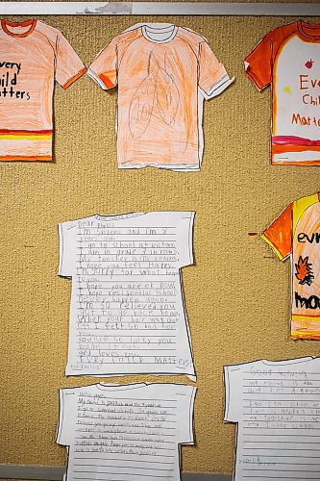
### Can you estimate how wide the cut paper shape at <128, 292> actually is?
0.17 m

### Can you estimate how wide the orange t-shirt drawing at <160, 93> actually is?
0.22 m

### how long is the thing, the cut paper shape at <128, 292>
Best guess, 0.25 m.

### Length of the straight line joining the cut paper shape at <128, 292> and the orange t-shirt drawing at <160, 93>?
Roughly 0.31 m.

